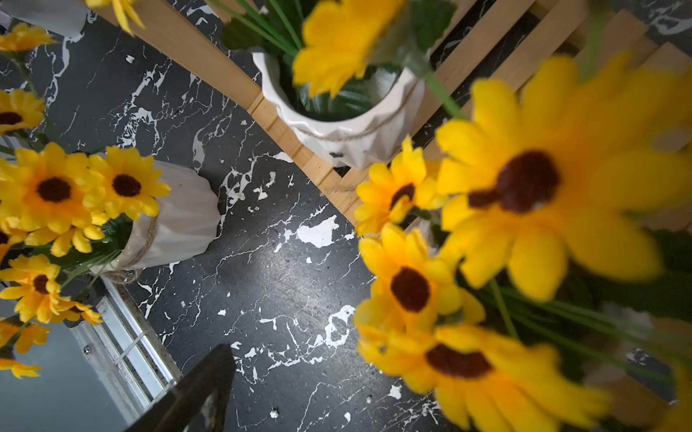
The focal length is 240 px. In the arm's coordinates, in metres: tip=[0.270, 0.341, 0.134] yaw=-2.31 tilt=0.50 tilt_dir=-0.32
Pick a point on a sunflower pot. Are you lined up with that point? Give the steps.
Sunflower pot: pixel (359, 141)
Where the gripper would land: (367, 279)
Error right in the picture ≈ 0.004 m
Error up in the picture ≈ 0.088 m
Picture right, in the arm's axes = (cos(yaw), sin(yaw)) = (cos(-2.31), sin(-2.31)) = (-0.674, -0.739)
Picture up, in the arm's axes = (-sin(yaw), cos(yaw)) = (0.739, -0.674)
Move = error right × picture right + error up × picture up = 0.004 × (-0.674, -0.739) + 0.088 × (0.739, -0.674) = (0.062, -0.062) m
New position = tip + move = (0.270, 0.341) + (0.062, -0.062) = (0.332, 0.279) m
Length of the move = √(0.062² + (-0.062)²) = 0.088 m
Lined up (within 0.02 m)? 0.088 ≥ 0.02, so no
